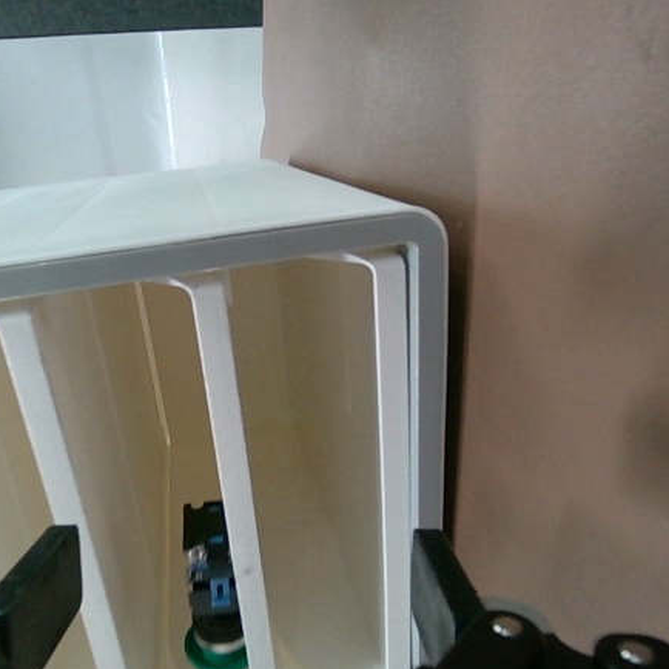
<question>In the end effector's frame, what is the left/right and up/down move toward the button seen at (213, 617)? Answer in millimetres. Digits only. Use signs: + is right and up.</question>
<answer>-22, -76</answer>
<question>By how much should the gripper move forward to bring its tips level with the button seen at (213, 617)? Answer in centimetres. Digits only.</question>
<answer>10.4</answer>
